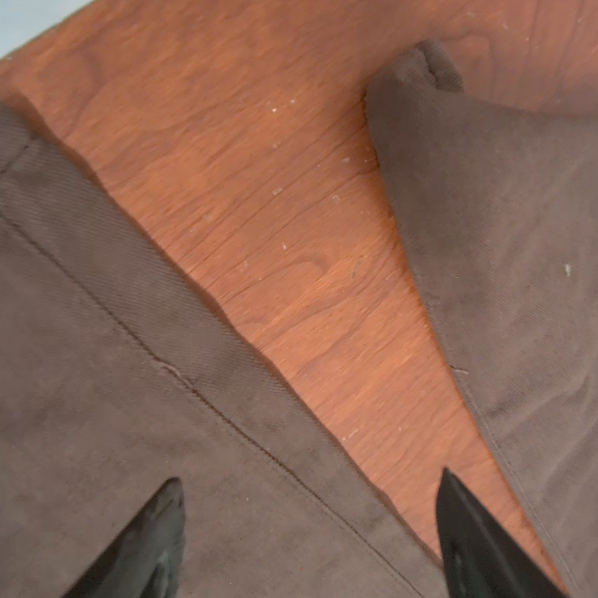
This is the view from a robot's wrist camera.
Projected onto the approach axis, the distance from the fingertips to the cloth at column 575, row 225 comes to 13.6 cm.
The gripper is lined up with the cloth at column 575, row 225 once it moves 15.0 cm to the right and 2.1 cm up.
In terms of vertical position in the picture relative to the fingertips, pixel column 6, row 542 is further down.
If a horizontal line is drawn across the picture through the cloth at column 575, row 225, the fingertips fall below it.
